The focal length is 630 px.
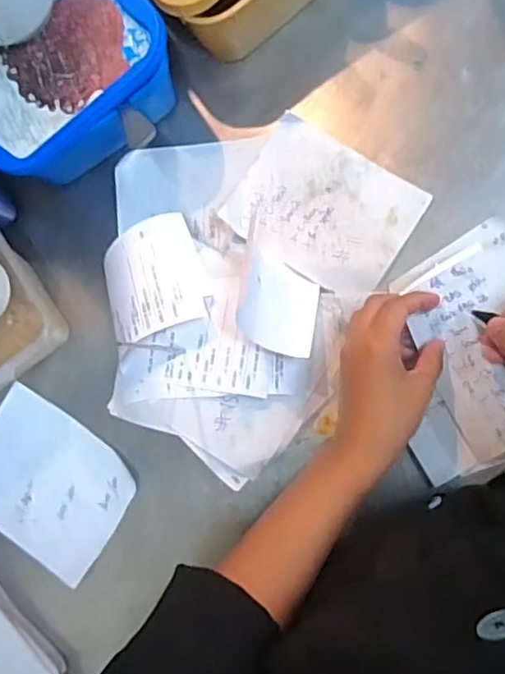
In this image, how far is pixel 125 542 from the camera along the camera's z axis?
50.7 centimetres

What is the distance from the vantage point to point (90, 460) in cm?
51.7

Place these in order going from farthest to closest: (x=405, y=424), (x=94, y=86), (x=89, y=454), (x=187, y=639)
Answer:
(x=89, y=454) → (x=94, y=86) → (x=405, y=424) → (x=187, y=639)

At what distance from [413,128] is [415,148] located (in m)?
0.016

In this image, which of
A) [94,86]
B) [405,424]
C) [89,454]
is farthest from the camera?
[89,454]

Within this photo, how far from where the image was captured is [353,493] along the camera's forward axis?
0.381m

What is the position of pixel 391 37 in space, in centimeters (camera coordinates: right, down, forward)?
(11.3, -24.2, 49.6)

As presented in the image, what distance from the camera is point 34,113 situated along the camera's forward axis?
0.481 meters

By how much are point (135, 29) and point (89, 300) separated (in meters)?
0.213

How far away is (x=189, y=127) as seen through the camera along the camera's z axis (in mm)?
535

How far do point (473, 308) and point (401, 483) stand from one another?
14.3cm

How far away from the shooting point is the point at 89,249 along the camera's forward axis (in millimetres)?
541

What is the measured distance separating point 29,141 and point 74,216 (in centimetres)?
8.5

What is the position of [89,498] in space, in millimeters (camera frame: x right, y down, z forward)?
(-129, 129, 515)

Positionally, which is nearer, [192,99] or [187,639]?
[187,639]

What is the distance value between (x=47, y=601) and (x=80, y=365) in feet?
0.610

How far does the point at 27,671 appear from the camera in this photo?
497mm

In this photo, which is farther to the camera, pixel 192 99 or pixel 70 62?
pixel 192 99

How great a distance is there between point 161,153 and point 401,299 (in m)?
0.240

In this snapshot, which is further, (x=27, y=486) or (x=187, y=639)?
(x=27, y=486)

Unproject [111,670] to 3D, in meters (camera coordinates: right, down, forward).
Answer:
(-0.071, 0.169, 0.327)

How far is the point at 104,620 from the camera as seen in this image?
0.500 metres

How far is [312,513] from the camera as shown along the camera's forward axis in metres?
0.373
